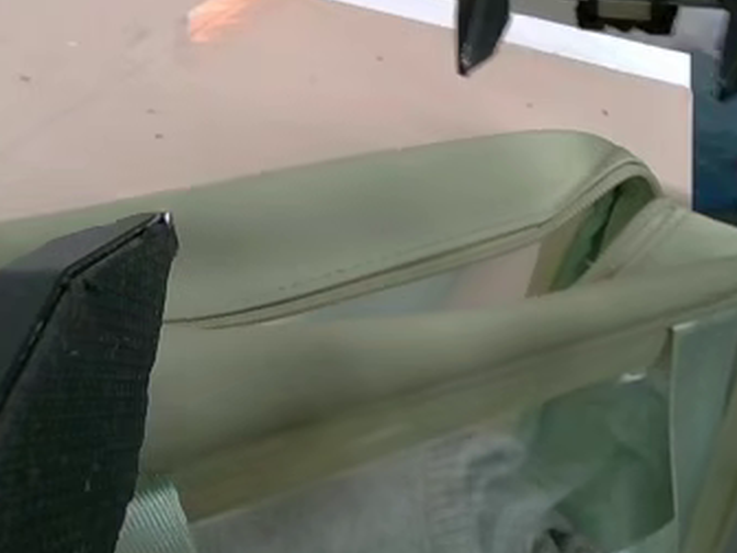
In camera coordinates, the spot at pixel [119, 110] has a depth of 54.5 cm.
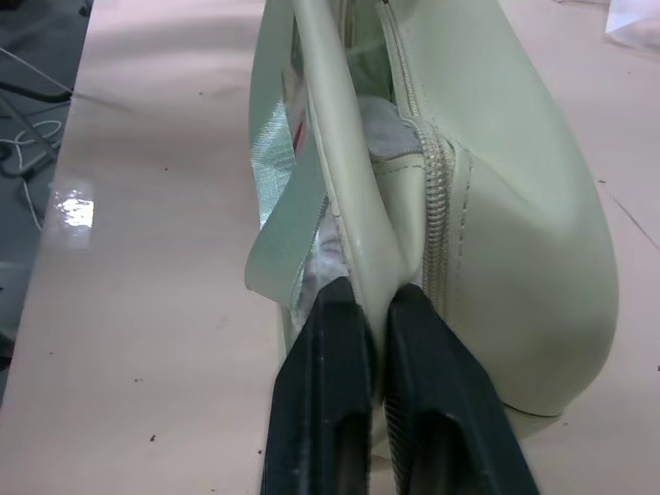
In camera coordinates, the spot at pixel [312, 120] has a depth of 8.6 cm.
